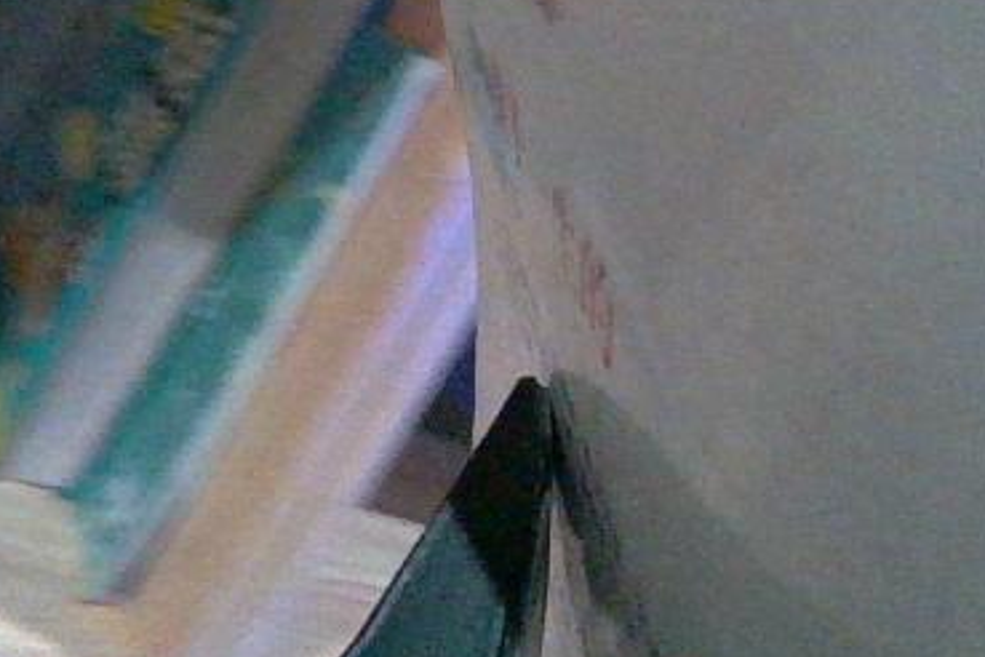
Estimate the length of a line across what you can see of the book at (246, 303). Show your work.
Real span ≈ 22.0 cm
Edges: (85, 559), (406, 51)
Apparent span = √((406 − 85)² + (559 − 51)²) = 601 px
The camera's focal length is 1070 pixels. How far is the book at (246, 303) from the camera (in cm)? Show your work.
Depth = focal length × real span ÷ apparent span = 1070 × 22.0 ÷ 601 = 39.2 cm
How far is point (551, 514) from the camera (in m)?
0.088
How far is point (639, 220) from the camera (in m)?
0.073
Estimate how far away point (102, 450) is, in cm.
41.0
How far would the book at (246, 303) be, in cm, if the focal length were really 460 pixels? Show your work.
Depth = focal length × real span ÷ apparent span = 460 × 22.0 ÷ 601 = 16.8 cm
